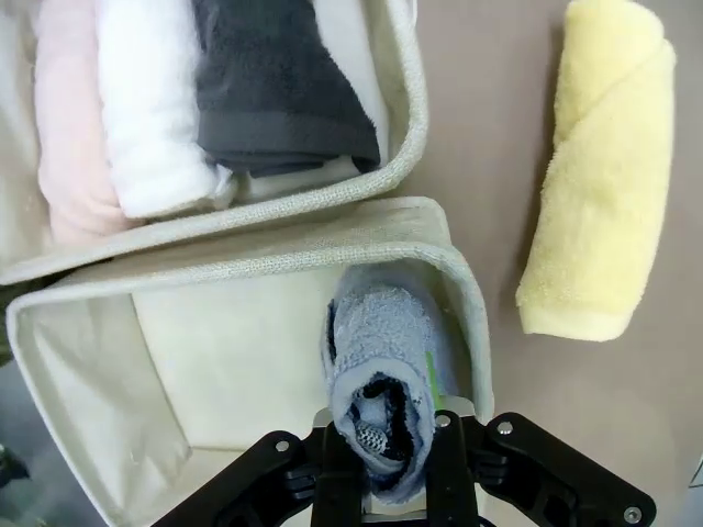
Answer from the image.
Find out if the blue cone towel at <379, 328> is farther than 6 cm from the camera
Yes
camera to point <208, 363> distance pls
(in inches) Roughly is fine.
Estimated at 13 in.
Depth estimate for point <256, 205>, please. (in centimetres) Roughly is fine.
The camera is 15 cm from point <256, 205>.
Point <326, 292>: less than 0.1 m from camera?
No
